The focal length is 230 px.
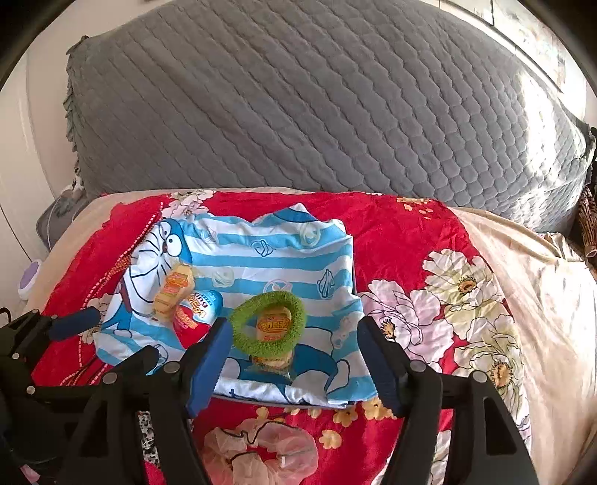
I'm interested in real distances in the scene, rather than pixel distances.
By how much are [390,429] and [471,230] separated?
439 millimetres

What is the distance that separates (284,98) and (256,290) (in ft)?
1.292

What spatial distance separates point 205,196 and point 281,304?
0.327 m

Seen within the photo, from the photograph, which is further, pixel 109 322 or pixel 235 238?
pixel 235 238

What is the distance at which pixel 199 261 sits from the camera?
0.334 metres

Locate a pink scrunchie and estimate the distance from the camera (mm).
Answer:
(258,451), 141 mm

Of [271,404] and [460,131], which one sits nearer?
[271,404]

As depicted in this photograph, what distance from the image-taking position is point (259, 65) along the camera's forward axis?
349 millimetres

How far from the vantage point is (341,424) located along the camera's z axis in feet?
0.595

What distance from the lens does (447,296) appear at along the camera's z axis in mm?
267

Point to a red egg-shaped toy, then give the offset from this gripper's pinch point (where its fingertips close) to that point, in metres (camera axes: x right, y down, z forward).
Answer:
[196,317], offset (-0.109, 0.027, 0.097)

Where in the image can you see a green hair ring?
[268,324]

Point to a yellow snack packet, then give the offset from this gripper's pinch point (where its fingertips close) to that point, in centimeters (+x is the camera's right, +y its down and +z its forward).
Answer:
(175, 291), offset (-15.6, 0.5, 13.5)

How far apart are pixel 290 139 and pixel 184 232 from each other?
0.302 m

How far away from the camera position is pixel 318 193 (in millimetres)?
458

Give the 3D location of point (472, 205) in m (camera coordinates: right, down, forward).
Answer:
(0.503, -0.153, 0.502)

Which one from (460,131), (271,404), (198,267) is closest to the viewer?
(271,404)

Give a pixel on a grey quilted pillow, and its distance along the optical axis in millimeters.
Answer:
(317,105), 404 millimeters

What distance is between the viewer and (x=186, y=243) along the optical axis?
1.089ft

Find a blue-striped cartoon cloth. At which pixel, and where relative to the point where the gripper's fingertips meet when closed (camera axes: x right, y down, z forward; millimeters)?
(276, 257), offset (-29, -38, 199)

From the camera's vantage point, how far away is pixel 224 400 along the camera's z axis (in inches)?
7.94

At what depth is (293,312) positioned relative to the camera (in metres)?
0.228

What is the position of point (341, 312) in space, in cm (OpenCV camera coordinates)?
(4.8, 5.6, 23.5)
